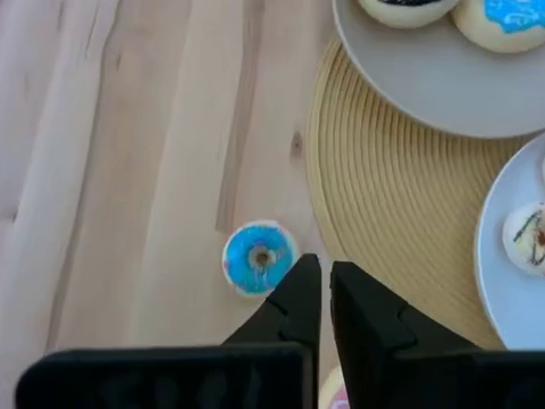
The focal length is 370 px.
In this image, which is closer: the mini blue donut at x=259, y=256 or pixel x=315, y=52?
Answer:
Closer: the mini blue donut at x=259, y=256
What is the distance between the mini blue donut at x=259, y=256 and pixel x=17, y=300, measured point to point?
Answer:
About 6.2 inches, straight-line.
How far off is pixel x=199, y=226 from pixel x=416, y=241?
Answer:
5.8 inches
